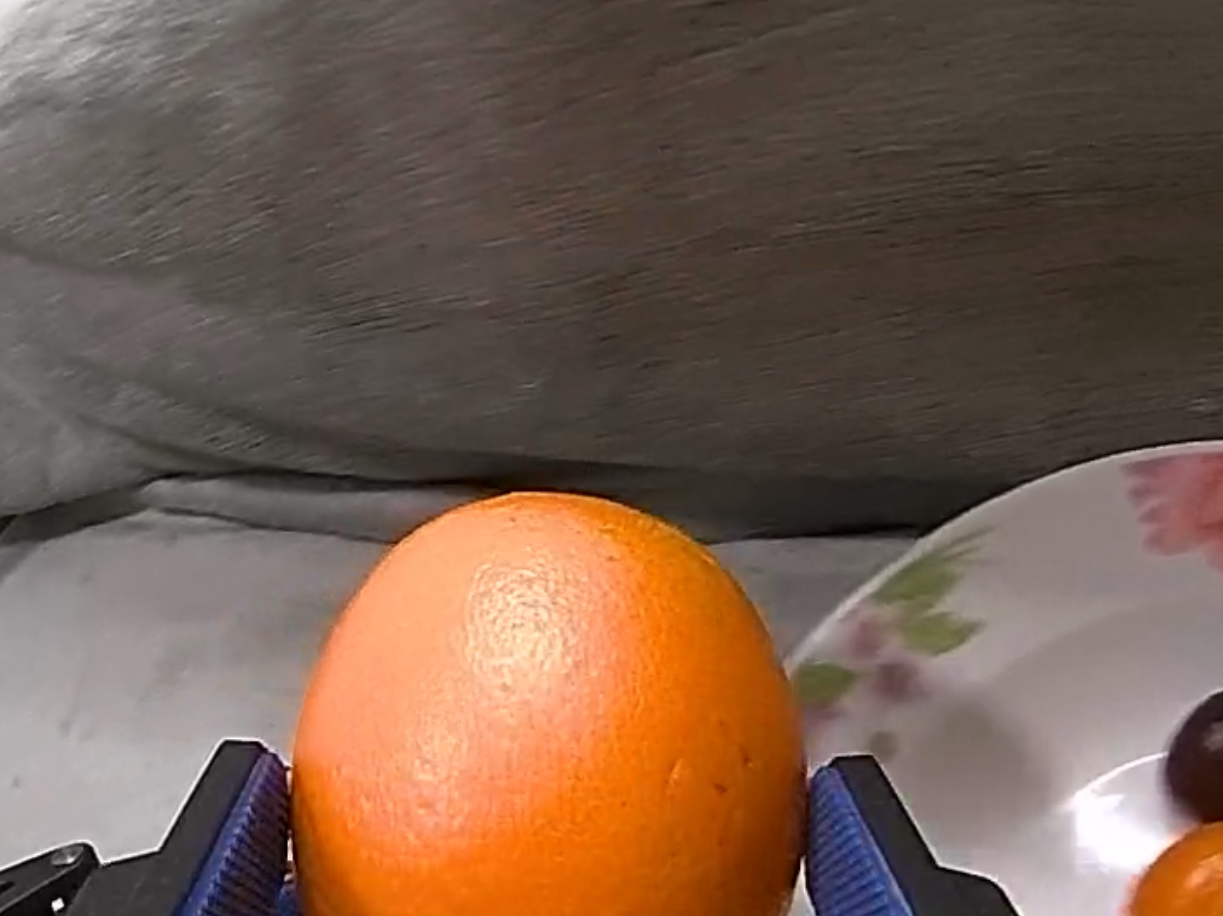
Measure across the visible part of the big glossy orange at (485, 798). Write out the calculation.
Real size ≈ 5.8 cm
Edges: (291, 822), (803, 761)
Size in pixels = sqrt((803 - 291)^2 + (822 - 761)^2) = 516 px
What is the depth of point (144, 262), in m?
0.219
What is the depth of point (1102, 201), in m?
0.128
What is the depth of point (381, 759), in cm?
10.9
